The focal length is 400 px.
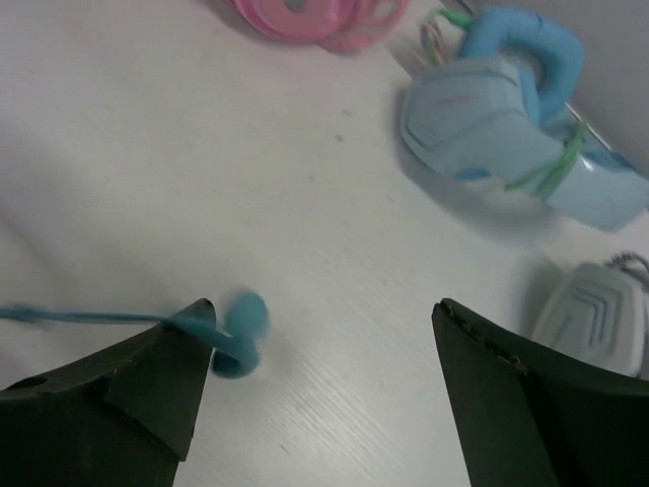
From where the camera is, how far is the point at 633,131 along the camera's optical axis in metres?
0.458

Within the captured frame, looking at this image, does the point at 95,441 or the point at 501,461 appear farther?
the point at 501,461

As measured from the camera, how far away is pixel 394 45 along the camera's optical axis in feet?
1.282

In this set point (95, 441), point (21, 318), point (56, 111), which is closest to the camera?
point (95, 441)

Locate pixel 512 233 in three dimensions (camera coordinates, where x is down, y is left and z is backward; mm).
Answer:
(-12, -175, -379)

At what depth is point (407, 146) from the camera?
0.368 meters

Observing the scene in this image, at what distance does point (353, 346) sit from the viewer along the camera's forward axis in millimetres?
313

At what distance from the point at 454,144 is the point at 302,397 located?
0.221 m

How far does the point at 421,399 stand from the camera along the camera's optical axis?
12.55 inches

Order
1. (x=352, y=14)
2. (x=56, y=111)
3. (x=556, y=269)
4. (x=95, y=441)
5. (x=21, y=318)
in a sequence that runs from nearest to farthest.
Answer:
(x=95, y=441), (x=21, y=318), (x=56, y=111), (x=352, y=14), (x=556, y=269)

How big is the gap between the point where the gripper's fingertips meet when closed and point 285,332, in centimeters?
16.2

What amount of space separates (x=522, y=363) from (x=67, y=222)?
0.299 m

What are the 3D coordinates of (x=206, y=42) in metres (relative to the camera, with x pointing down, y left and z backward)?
(-0.174, 0.105, -0.337)

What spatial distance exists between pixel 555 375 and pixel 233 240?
0.854ft

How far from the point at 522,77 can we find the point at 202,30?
26.2 cm

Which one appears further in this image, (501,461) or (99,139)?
(99,139)

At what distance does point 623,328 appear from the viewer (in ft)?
0.911

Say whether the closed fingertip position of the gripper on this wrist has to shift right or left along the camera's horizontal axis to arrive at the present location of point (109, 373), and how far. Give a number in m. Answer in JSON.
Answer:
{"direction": "left", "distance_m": 0.042}

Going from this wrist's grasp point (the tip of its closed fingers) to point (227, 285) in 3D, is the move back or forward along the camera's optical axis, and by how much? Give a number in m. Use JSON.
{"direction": "forward", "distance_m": 0.149}

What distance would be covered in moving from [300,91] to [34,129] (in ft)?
0.674

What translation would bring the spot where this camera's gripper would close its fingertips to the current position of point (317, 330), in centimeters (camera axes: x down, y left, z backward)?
(4.2, 0.7, -16.0)

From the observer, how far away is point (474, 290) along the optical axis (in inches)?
13.94

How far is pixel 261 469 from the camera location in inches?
10.87

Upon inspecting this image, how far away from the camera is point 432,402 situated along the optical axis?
321 mm

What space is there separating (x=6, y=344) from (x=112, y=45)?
0.234 m

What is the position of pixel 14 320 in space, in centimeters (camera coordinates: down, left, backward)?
(4.8, 20.5, -25.6)

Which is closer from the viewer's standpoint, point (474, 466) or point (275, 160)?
point (474, 466)
